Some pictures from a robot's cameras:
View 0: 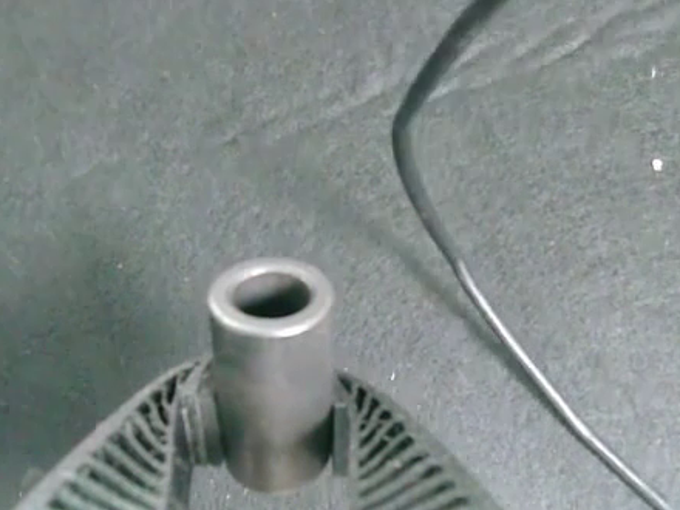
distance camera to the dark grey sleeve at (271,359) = 4.2 inches.
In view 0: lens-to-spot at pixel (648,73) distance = 8.3 inches.
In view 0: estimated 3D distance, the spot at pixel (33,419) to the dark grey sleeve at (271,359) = 4.6 inches.
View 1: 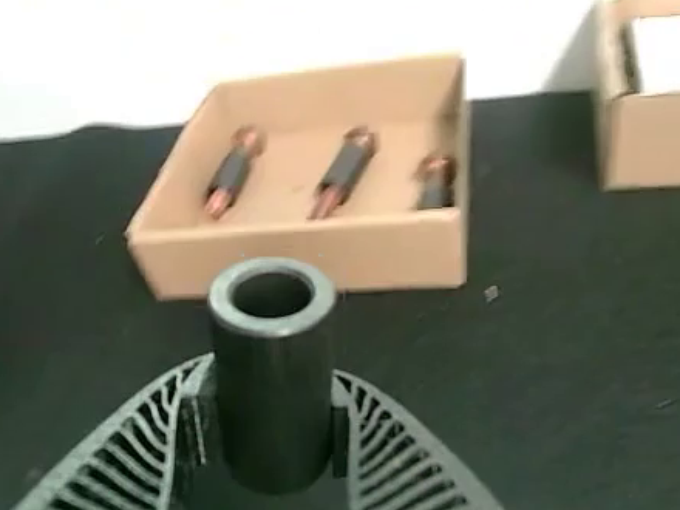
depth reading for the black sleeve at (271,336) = 3.7 inches.
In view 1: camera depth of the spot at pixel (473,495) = 3.6 inches.
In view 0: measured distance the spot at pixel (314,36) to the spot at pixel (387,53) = 0.9 inches.
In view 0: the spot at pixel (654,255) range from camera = 7.9 inches.
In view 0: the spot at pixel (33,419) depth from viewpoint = 7.5 inches.
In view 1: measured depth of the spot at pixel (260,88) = 12.2 inches.
